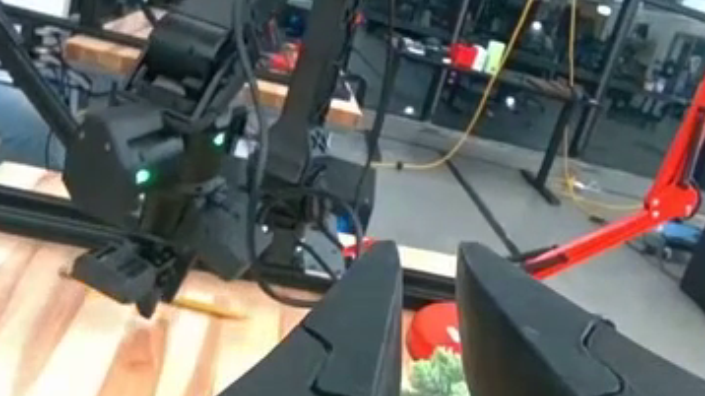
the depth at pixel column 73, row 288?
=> 62.9 cm
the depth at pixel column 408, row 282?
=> 79.4 cm
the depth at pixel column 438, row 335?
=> 66.6 cm
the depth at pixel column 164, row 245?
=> 54.2 cm
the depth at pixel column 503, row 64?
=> 454.0 cm
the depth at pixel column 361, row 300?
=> 8.2 cm
